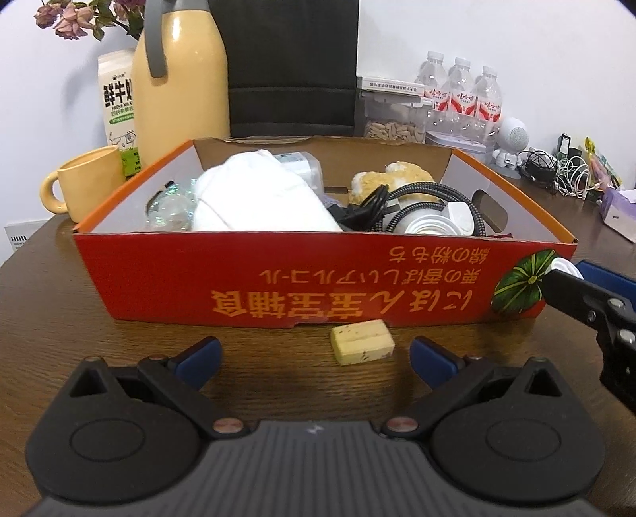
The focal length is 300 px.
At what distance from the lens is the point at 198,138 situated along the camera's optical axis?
0.313 m

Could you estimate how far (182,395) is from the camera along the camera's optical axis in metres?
0.070

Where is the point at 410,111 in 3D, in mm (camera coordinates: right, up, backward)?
(149, 245, -410)

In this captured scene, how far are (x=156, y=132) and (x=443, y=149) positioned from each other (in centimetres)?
36.0

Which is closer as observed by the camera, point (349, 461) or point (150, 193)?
point (349, 461)

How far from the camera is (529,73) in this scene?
17.24 inches

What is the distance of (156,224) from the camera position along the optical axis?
197 mm

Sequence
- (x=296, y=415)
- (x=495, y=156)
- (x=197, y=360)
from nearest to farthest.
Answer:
(x=197, y=360), (x=296, y=415), (x=495, y=156)

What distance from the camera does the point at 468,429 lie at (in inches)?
2.06

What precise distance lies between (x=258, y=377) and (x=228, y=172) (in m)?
0.127

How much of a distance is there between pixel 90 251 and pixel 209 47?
0.305 m

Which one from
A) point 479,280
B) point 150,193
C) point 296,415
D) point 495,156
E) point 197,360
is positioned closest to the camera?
point 197,360

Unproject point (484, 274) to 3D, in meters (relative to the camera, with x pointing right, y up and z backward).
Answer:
(0.098, -0.005, -0.153)

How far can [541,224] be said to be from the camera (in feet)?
0.595

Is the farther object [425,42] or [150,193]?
[425,42]

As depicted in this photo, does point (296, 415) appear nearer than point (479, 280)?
Yes

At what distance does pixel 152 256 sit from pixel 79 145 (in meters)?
0.713

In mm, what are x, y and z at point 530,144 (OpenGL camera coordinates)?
(525, 298, -543)

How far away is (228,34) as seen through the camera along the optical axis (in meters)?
0.358

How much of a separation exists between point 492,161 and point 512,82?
20.5 cm

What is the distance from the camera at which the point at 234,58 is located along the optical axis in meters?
0.384

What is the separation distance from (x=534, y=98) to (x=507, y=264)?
0.649 m

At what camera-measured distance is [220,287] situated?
15.3 centimetres
